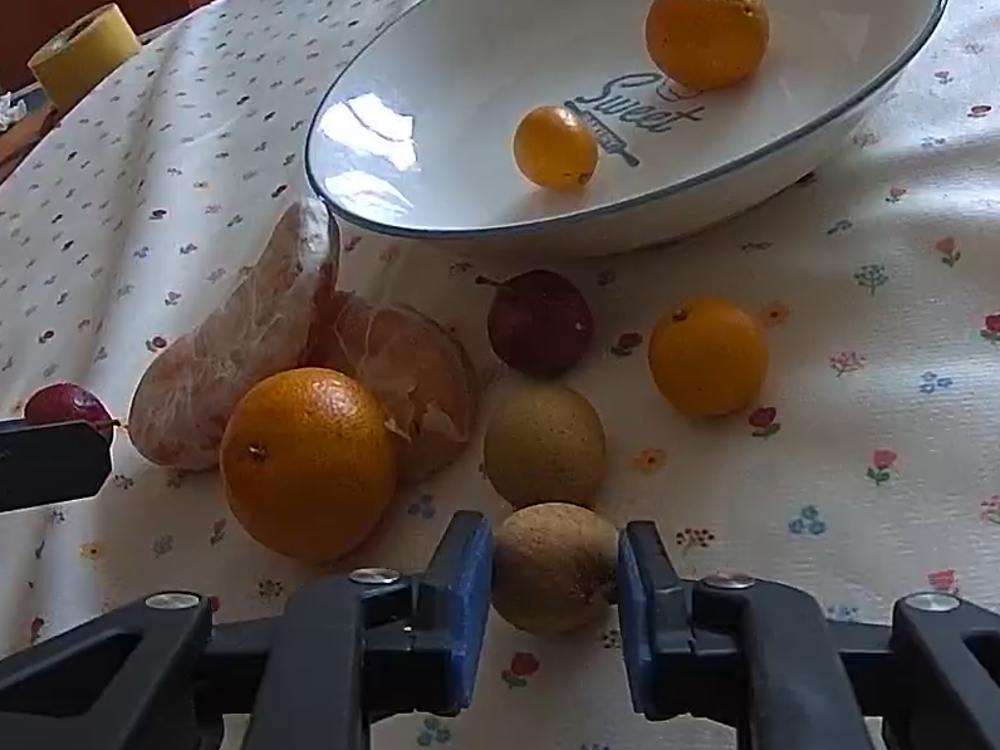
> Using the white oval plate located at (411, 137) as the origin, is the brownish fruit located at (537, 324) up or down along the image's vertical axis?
Down
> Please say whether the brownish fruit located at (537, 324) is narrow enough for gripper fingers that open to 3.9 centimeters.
Yes
